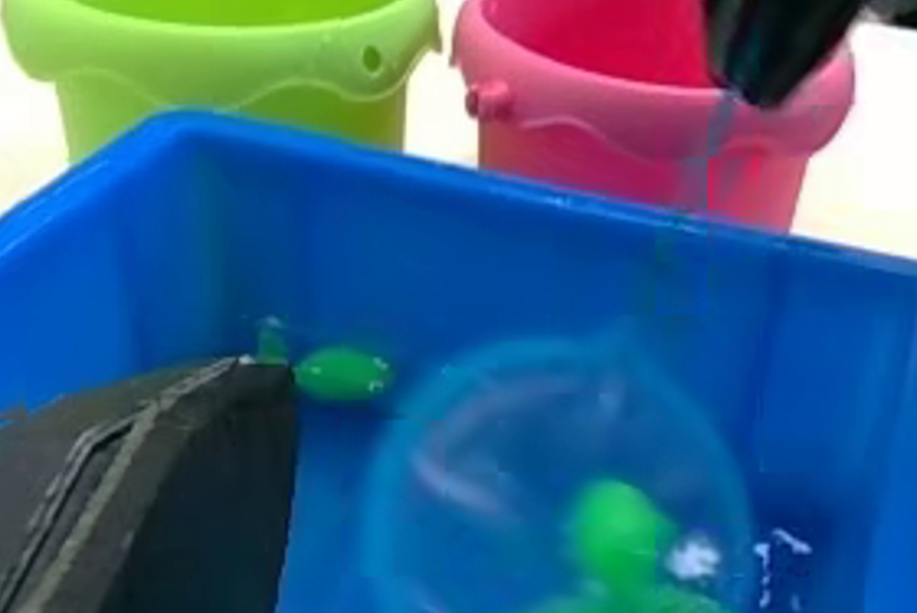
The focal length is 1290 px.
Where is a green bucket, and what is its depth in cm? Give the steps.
Location: (221, 47)
Edges: (8, 37), (437, 24)
Apparent span = √((437 - 8)² + (37 - 24)²) = 429 px
True span ≈ 10.9 cm
Depth = focal length × true span / apparent span = 1290 × 10.9 / 429 = 32.8 cm
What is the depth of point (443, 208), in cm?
29.9
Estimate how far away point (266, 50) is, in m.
0.319
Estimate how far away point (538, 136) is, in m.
0.335
